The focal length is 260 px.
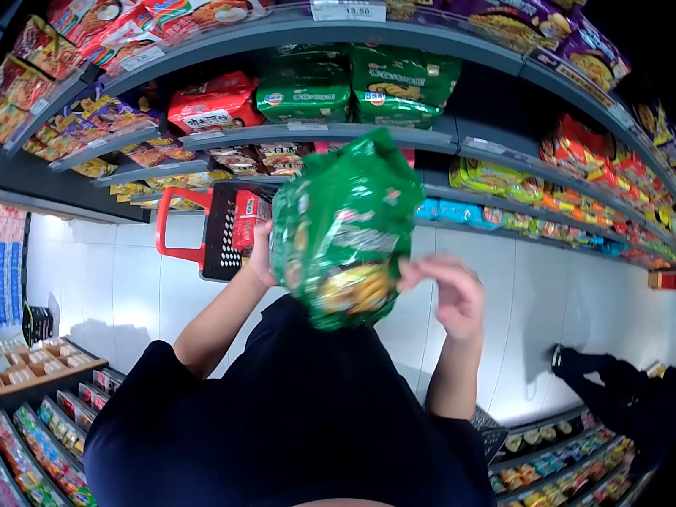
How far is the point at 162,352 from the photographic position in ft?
0.879

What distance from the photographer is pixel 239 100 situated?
0.500m

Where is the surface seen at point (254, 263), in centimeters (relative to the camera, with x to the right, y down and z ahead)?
(-13.2, 1.6, 39.9)

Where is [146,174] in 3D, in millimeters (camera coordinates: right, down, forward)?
(-812, -353, 855)

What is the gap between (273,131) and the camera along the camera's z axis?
2.062 ft

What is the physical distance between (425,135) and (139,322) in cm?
216.8

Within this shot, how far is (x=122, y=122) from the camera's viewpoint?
45.0 centimetres

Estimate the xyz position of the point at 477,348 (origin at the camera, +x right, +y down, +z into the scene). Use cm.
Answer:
(18.5, 12.2, 28.9)

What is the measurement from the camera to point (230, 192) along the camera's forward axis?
1.005 m

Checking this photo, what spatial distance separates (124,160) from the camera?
2.903ft

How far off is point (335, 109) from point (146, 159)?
0.758 metres

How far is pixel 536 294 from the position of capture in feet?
4.931

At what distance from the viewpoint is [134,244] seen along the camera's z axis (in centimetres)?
155.3

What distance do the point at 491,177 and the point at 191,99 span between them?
95.6cm

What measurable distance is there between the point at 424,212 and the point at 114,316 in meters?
2.449

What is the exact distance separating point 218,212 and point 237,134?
400 mm

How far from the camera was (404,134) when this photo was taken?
0.586 meters
